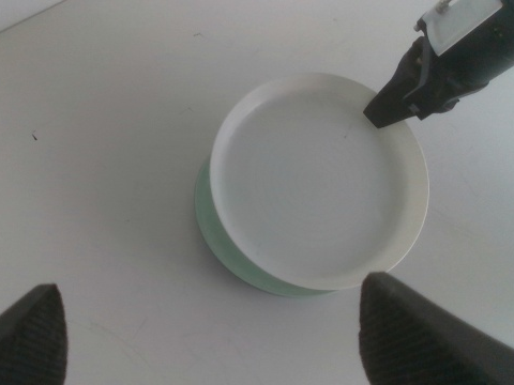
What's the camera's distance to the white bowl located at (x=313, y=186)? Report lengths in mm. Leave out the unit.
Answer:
415
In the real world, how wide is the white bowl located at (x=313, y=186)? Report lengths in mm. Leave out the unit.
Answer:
178
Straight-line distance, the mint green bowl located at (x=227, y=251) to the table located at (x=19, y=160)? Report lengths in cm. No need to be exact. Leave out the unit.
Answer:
23
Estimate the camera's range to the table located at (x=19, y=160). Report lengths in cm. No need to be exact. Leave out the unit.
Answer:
49
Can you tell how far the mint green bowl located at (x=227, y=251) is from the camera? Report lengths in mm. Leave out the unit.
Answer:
423
